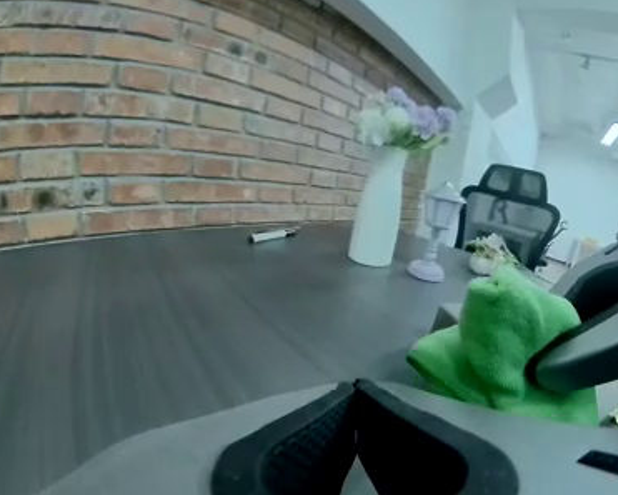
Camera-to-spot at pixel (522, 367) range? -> ~9.2 centimeters
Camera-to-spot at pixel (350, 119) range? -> ~82.5 centimeters
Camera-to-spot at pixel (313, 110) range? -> ~72.6 centimeters
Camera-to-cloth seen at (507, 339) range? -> ~9.0 centimeters
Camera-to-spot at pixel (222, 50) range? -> ~51.2 centimeters
